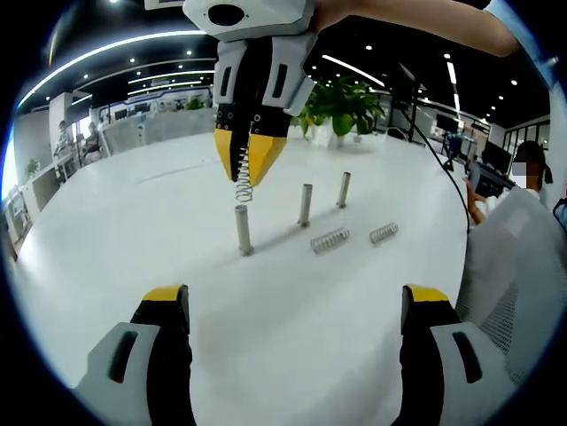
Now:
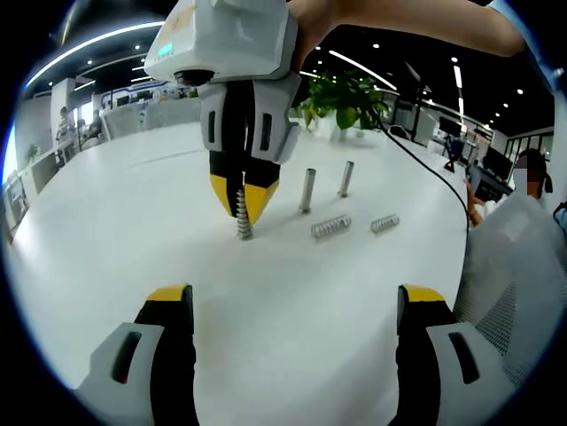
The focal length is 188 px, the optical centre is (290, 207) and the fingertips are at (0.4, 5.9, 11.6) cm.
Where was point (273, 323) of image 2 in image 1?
[274, 335]
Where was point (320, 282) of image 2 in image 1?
[320, 296]
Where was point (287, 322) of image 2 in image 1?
[288, 335]
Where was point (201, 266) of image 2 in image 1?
[201, 280]
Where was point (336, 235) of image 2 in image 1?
[335, 248]
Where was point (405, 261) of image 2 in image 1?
[405, 268]
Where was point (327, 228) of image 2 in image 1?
[326, 242]
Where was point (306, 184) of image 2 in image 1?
[303, 198]
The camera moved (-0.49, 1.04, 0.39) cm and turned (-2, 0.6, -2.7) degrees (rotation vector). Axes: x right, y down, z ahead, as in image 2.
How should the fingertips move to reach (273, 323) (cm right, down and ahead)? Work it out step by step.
Same point in image 1: (274, 335)
Lens distortion: too large to triangulate
Depth: about 12.1 cm
Right of the camera: about -1.3 cm
Down from the camera: about 8.7 cm
From the fingertips = (right, down, depth) - fingertips = (-1.3, 8.7, 12.1) - (0.4, 5.9, 11.6) = (-1.7, 2.8, 0.5) cm
Would the fingertips close on that exact spot? no
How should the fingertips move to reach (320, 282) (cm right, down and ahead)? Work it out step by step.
Same point in image 1: (320, 296)
Lens distortion: small
Without the rotation = (320, 296) rotated by (2, -0.6, 2.7) degrees = (314, 289)
Disparity in y = 289 - 282 = 7 px, too small to triangulate
Depth: about 15.9 cm
Right of the camera: about 2.7 cm
Down from the camera: about 6.8 cm
From the fingertips = (right, down, depth) - fingertips = (2.7, 6.8, 15.9) - (0.4, 5.9, 11.6) = (2.3, 0.9, 4.3) cm
Would the fingertips close on that exact spot? no
